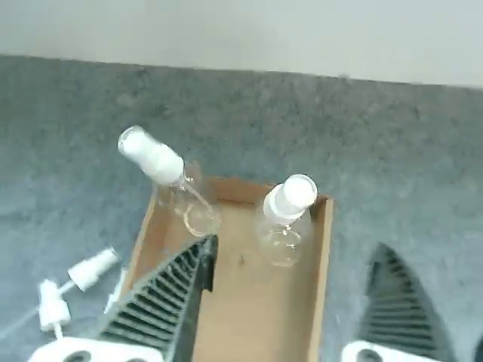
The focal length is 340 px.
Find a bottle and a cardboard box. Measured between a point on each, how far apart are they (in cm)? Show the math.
Bottle: at (182, 190), depth ≈ 24.4 cm
Cardboard box: at (260, 314), depth ≈ 28.5 cm
Difference in the image plane ≈ 12.0 cm
Depth difference = 28.5 - 24.4 = 4.1 cm
Total distance = √(difference in the image plane² + depth difference²) = √(12.0² + 4.1²) = 12.7 cm
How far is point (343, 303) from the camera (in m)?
0.284
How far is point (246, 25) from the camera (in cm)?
32.6
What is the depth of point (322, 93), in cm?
36.3
